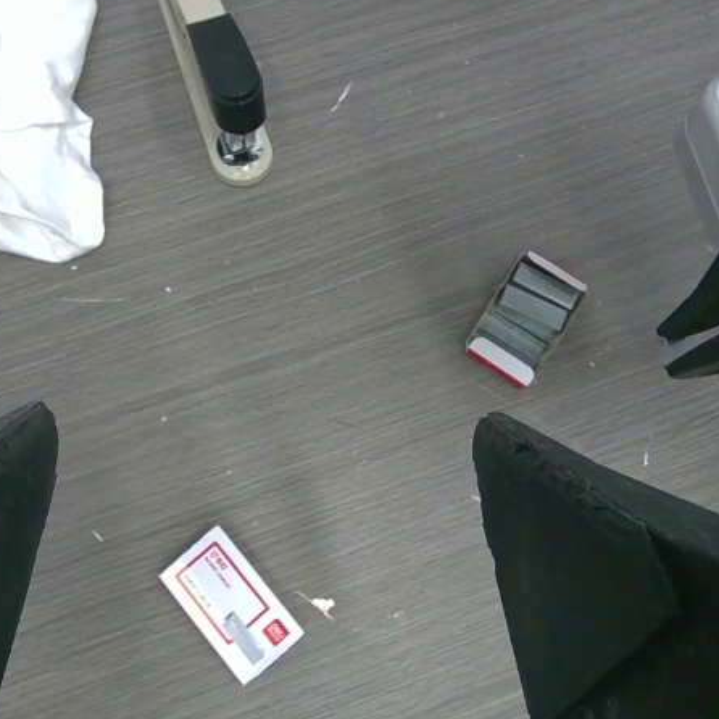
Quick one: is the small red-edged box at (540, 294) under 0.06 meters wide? Yes
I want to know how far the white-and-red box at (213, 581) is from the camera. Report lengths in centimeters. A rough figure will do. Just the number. 34
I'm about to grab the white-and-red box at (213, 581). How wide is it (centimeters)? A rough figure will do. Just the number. 4
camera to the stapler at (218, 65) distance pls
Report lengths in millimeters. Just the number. 354
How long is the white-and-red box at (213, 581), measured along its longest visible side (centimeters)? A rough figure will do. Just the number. 7
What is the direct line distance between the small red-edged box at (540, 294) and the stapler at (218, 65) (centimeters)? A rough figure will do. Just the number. 21
